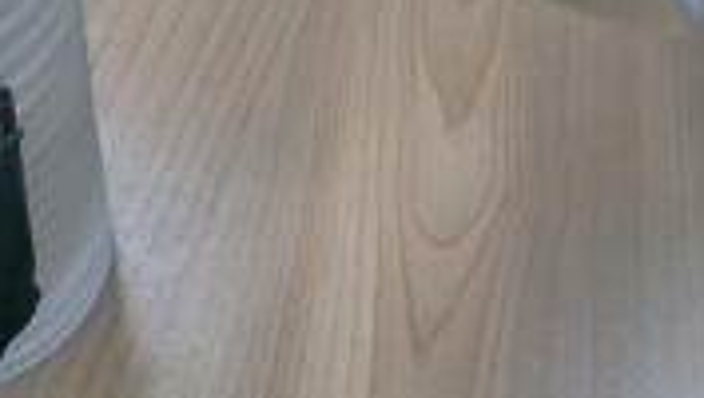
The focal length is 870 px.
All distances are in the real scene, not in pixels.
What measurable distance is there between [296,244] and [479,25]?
4.12 inches

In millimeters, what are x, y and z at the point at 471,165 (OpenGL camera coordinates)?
(32, 9, -235)

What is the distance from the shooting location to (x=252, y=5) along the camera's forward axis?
264mm

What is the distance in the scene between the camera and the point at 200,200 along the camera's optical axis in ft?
0.708

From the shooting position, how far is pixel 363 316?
0.662 feet

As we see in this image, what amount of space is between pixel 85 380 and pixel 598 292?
4.78 inches

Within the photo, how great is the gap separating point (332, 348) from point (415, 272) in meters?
0.029

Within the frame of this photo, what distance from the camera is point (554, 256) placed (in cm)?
22.0

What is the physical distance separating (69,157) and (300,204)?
74mm

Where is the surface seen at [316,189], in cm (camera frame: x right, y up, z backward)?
(-0.9, 0.3, -22.3)

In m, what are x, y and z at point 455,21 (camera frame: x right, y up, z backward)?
(0.033, 0.057, -0.273)

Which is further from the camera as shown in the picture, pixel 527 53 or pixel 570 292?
pixel 527 53

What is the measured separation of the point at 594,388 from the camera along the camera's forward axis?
0.198 meters

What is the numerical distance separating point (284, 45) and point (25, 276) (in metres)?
0.175

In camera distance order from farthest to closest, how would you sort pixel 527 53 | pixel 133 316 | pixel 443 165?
pixel 527 53, pixel 443 165, pixel 133 316

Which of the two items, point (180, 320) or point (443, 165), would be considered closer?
point (180, 320)

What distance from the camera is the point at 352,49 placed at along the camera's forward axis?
258mm

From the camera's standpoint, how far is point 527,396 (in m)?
0.195

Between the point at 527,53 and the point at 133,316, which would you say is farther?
the point at 527,53

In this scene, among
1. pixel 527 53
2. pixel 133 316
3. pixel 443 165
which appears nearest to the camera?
pixel 133 316

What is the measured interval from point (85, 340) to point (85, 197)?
0.037 metres

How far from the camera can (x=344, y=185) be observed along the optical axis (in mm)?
225

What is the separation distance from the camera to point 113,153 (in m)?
0.221
